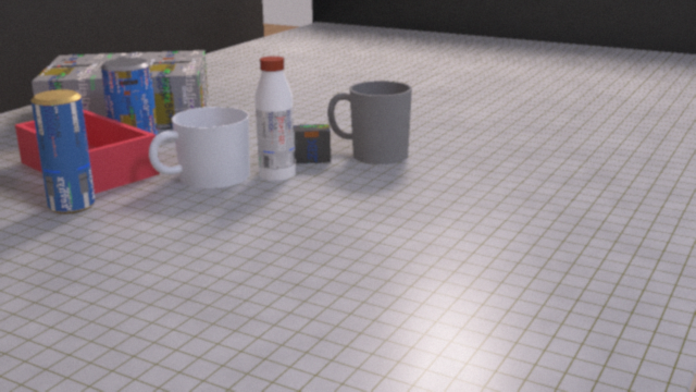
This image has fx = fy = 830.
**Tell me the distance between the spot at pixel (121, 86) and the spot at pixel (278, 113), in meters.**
0.244

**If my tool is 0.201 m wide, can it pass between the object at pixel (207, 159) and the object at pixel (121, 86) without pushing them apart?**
no

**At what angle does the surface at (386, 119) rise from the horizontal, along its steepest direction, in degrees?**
87

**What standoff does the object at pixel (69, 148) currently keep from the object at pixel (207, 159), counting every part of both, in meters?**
0.072

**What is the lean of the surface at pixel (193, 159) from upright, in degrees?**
2

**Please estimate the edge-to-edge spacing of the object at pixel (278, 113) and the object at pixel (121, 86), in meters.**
0.186

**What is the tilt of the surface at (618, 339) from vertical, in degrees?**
90

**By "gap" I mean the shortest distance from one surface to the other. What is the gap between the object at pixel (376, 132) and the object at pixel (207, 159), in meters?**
0.127

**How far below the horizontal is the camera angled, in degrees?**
21

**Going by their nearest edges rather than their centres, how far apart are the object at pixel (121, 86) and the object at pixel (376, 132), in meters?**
0.242

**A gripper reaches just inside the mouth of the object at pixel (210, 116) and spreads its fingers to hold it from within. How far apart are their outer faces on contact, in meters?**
0.092

